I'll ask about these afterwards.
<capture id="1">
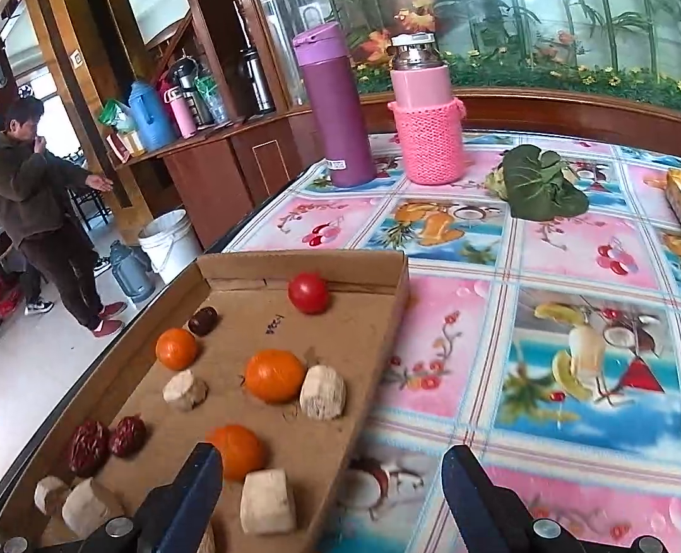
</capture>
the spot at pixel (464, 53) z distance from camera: 112.4 cm.
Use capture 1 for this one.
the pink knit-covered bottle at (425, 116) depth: 40.5 cm.
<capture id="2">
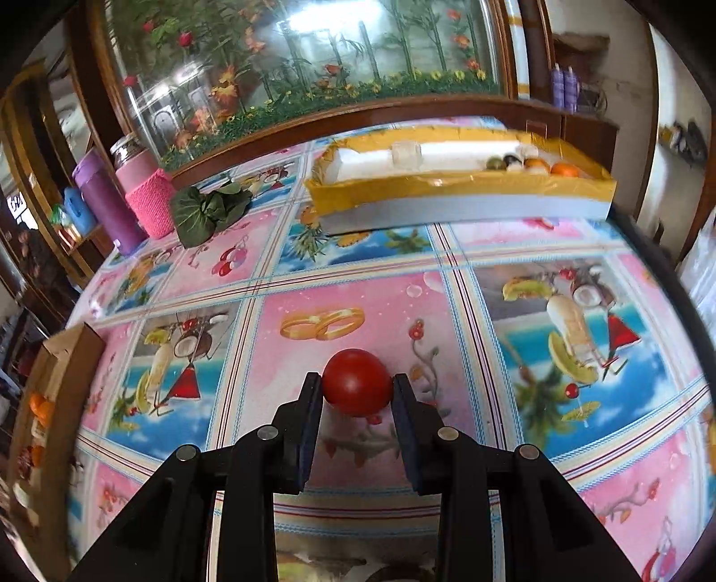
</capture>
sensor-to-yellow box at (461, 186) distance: 17.6 cm.
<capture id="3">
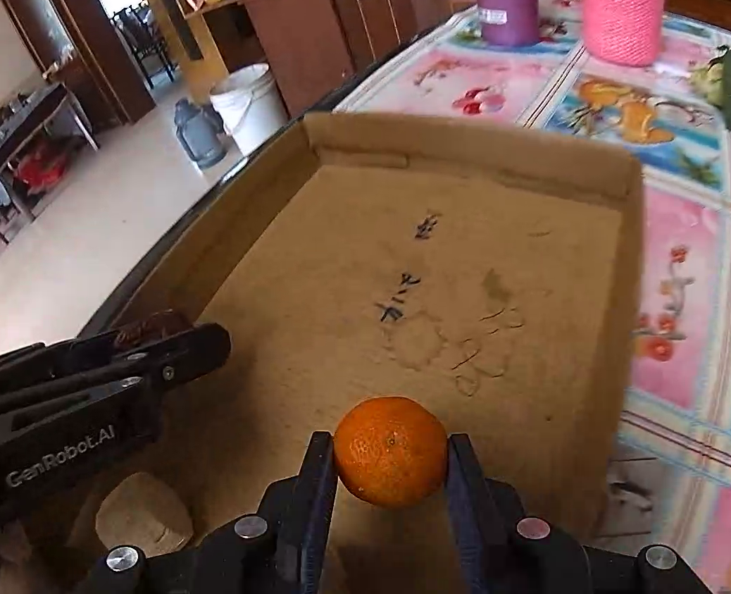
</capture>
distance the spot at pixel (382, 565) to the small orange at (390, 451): 5.1 cm.
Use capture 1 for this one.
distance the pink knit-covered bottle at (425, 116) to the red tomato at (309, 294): 25.8 cm.
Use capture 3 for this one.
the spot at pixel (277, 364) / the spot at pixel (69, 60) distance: 409.2 cm.
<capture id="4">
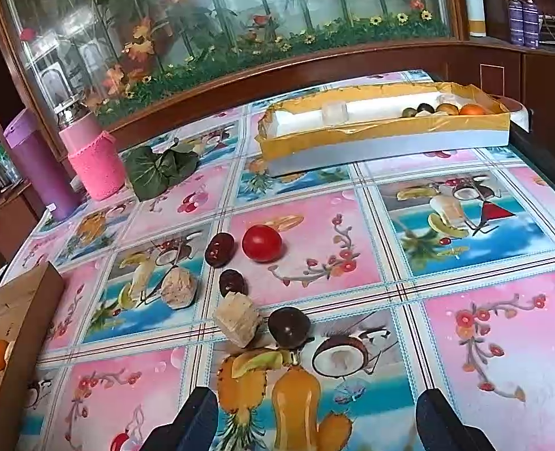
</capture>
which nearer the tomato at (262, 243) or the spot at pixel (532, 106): The tomato at (262, 243).
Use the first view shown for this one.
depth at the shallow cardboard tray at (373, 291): 29.8 cm.
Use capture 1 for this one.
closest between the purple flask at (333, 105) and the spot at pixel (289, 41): The purple flask at (333, 105).
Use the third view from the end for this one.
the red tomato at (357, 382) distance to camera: 11.0 cm.
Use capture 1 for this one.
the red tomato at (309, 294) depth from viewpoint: 28.3 cm.
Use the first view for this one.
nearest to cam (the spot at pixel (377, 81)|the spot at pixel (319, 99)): The spot at pixel (319, 99).
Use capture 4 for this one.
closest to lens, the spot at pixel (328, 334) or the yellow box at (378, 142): The spot at pixel (328, 334).
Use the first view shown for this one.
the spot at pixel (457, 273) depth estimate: 30.0 cm.
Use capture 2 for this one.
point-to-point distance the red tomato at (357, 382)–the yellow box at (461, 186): 15.7 cm.
